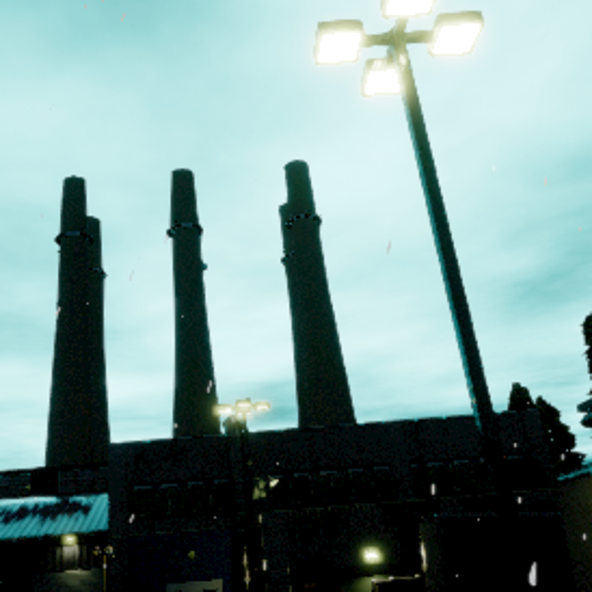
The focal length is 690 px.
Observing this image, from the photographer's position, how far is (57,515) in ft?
137

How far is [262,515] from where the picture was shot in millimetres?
31104

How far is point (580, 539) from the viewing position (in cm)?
1479

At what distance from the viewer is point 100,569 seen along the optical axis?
44047 mm

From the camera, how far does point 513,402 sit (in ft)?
207

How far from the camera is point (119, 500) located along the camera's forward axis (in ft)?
126

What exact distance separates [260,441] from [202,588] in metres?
8.30

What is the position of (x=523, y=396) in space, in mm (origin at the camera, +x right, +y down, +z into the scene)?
(19464, 8657, 63756)

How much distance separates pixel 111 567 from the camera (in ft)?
121

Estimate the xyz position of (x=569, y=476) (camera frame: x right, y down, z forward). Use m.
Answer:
(5.47, 3.66, 15.09)

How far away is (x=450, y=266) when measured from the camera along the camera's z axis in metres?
9.09

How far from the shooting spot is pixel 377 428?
41315 mm

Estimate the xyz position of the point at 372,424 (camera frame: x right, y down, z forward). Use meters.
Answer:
(4.16, 7.40, 41.40)
